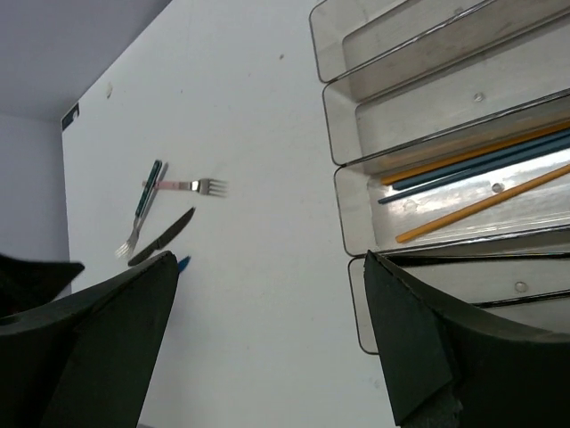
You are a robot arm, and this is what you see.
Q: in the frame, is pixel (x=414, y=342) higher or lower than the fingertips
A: Lower.
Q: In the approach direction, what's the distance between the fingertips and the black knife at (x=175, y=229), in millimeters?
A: 256
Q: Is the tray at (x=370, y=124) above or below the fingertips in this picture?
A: Above.
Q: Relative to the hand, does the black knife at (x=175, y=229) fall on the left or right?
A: left
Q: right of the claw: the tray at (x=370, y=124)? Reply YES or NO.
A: YES.
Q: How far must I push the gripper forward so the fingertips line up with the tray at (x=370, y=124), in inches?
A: 8.4
